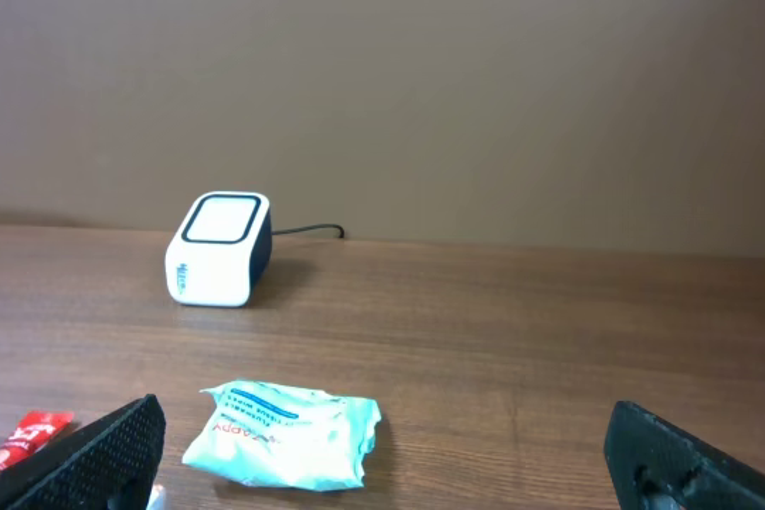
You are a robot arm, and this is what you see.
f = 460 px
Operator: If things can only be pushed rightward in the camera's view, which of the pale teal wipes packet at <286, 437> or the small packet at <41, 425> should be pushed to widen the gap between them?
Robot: the pale teal wipes packet
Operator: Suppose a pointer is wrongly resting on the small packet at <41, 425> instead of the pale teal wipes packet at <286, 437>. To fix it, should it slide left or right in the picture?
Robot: right
